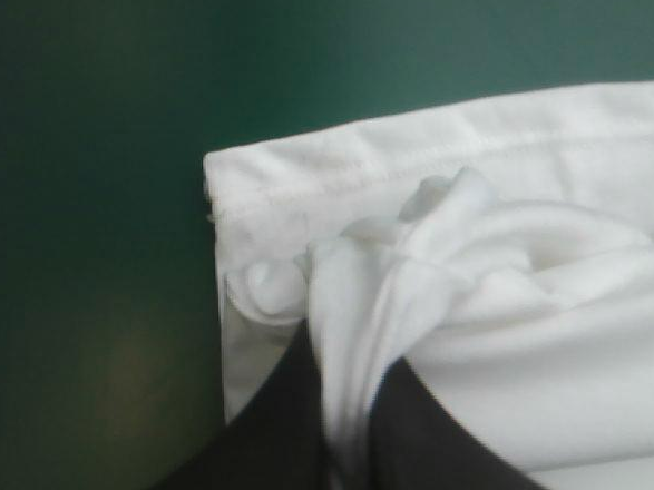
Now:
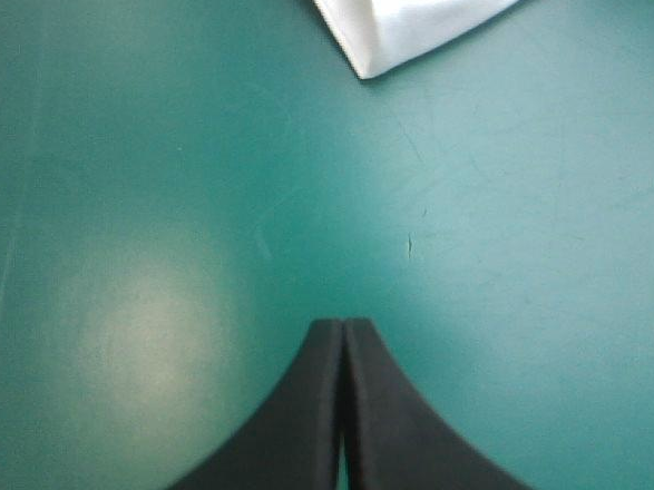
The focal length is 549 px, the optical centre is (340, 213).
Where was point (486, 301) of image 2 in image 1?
out of view
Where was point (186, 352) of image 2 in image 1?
out of view
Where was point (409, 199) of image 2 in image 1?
out of view
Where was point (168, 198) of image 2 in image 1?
out of view
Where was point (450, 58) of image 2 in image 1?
out of view
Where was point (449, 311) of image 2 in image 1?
out of view
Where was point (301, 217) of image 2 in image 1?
out of view
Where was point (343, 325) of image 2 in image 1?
on the gripper
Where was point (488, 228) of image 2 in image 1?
out of view
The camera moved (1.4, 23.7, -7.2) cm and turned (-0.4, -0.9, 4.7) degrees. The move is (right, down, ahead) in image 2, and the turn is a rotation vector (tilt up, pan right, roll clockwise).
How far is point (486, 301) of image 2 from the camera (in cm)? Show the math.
Match in image 1: out of view, so can't triangulate
Depth by eye ~ 24.0 cm
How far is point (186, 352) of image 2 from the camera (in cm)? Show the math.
Match in image 1: out of view, so can't triangulate
Depth by eye ~ 24.7 cm
